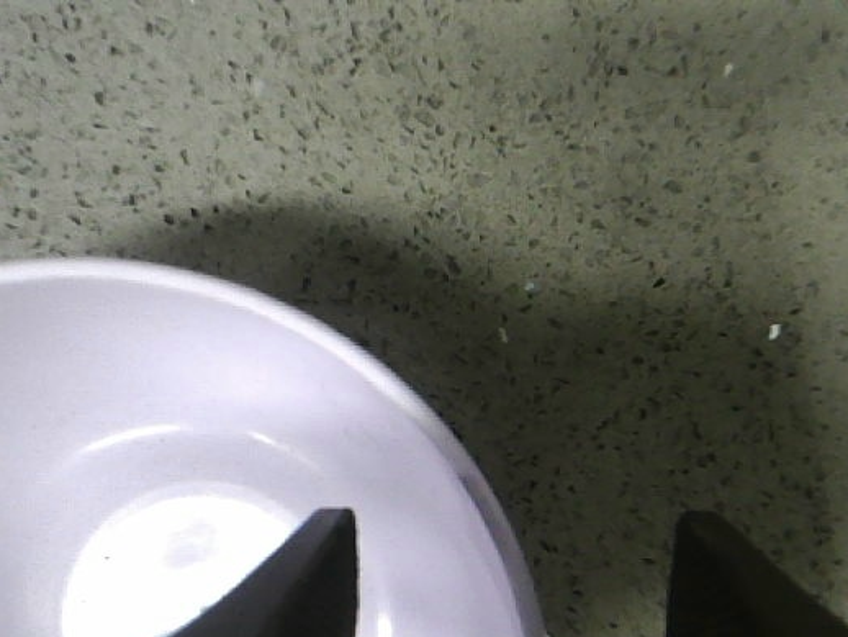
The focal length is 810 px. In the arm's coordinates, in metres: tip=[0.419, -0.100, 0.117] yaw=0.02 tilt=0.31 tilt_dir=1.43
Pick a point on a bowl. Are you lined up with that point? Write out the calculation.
Bowl: pixel (177, 492)
Spot straight below the gripper: (520, 568)
Offset right in the picture ≈ -0.065 m
Offset up in the picture ≈ 0.000 m
Picture right, in the arm's axes = (cos(yaw), sin(yaw)) = (cos(0.02), sin(0.02)) = (1.000, 0.020)
Picture up, in the arm's axes = (-sin(yaw), cos(yaw)) = (-0.020, 1.000)
Move = offset right · picture right + offset up · picture up = -0.065 · (1.000, 0.020) + 0.000 · (-0.020, 1.000) = (-0.065, -0.001) m
Target = tip + move = (0.419, -0.100) + (-0.065, -0.001) = (0.354, -0.101) m
Distance to move = √((-0.065)² + (-0.001)²) = 0.065 m
Lined up (within 0.02 m)? 0.065 ≥ 0.02, so no
